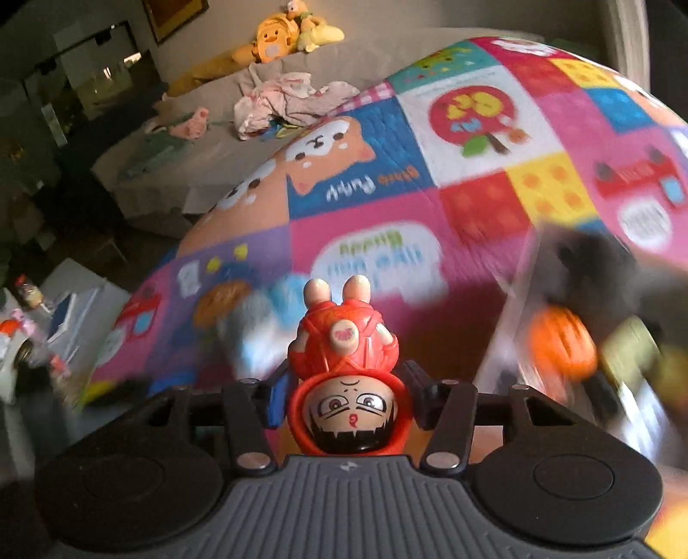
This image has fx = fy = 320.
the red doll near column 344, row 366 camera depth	111 millimetres.
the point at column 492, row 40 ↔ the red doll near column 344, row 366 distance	661 millimetres.
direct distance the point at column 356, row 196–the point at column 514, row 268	216 millimetres.
